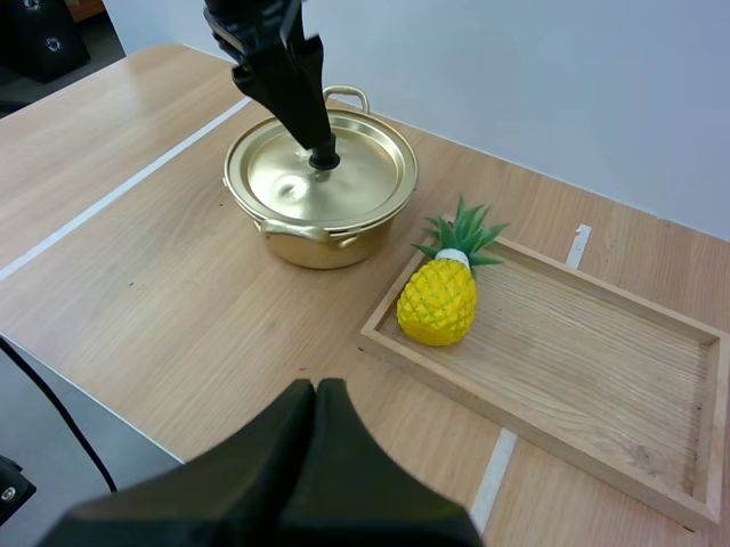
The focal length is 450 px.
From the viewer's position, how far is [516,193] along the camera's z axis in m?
0.493

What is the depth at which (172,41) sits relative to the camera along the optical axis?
680mm

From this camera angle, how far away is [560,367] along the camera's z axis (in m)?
0.354

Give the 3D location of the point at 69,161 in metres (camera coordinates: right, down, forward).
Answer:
(-0.340, -0.132, 0.499)

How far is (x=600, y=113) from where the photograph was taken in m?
0.438

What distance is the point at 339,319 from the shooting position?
15.08 inches

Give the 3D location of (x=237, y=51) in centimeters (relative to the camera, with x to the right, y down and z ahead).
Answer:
(-7.6, -13.1, 25.6)

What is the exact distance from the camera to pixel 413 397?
1.123ft

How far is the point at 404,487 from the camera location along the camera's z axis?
6.2cm

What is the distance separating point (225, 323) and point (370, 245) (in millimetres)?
143

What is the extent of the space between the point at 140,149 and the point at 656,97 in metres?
0.542

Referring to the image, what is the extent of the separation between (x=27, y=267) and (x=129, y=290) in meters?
0.103

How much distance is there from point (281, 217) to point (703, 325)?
1.180 ft

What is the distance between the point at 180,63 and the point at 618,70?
56.7 cm

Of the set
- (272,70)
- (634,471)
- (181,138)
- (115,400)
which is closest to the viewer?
(272,70)

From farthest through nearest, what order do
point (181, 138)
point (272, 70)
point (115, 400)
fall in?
point (181, 138) > point (115, 400) > point (272, 70)

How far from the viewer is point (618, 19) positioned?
0.376 meters

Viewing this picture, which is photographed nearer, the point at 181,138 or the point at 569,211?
the point at 569,211

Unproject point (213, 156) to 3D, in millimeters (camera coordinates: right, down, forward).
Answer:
(-179, -140, 513)

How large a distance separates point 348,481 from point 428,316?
261mm

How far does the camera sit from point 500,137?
513 mm

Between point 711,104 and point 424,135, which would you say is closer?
point 711,104

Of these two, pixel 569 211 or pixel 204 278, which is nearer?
pixel 204 278
